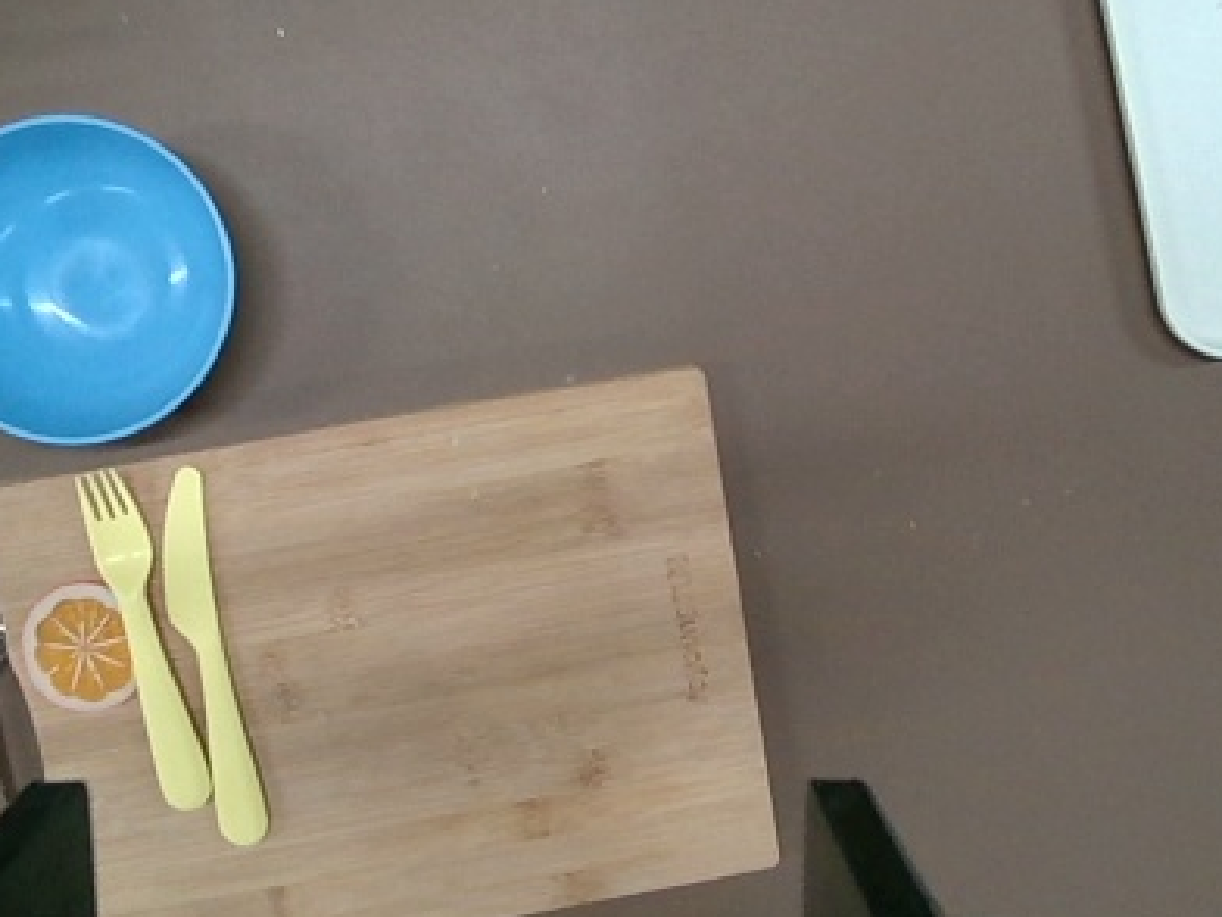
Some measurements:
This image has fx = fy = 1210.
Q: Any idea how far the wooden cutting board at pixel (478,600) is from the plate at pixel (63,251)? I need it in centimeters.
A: 24.0 centimeters
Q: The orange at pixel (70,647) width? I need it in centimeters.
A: 4.9 centimeters
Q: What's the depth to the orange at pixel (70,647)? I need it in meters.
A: 0.536 meters
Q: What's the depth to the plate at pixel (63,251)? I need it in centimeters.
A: 52.9 centimeters
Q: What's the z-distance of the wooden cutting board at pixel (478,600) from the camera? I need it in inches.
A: 21.5 inches
